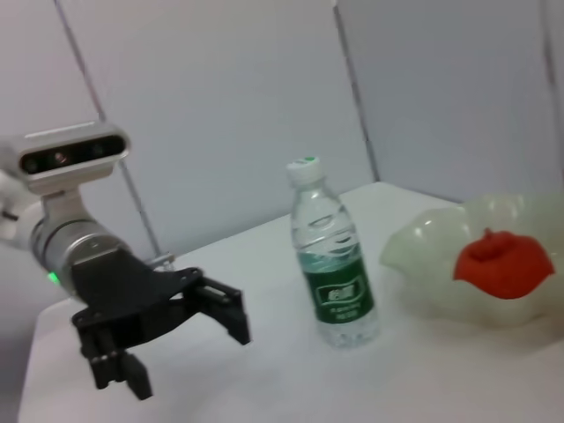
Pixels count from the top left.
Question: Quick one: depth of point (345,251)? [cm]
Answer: Point (345,251) sits 47.0 centimetres from the camera.

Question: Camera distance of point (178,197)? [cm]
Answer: Point (178,197) sits 86.3 centimetres from the camera.

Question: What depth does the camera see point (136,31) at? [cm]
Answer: From the lens, point (136,31) is about 78.1 centimetres away.

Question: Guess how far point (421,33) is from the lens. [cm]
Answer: The scene depth at point (421,33) is 69.5 centimetres.

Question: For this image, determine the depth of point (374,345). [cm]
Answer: The camera sees point (374,345) at a depth of 49.0 centimetres.

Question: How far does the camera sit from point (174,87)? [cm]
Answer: Point (174,87) has a depth from the camera of 81.7 centimetres.

